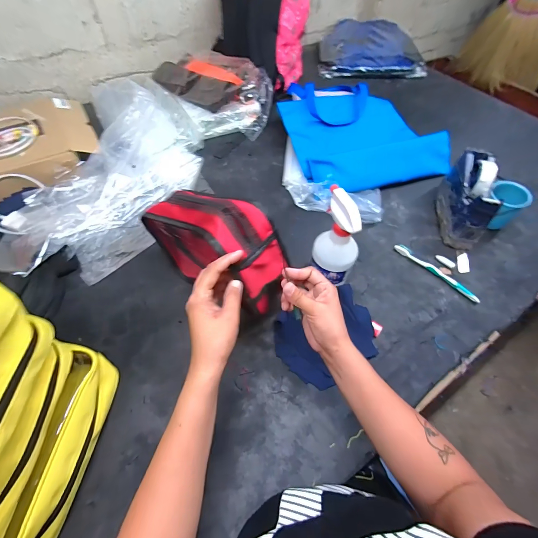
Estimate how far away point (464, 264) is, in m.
0.579
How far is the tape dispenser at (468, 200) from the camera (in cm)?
60.6
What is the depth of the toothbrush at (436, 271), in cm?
56.3
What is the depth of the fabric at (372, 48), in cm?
109.2
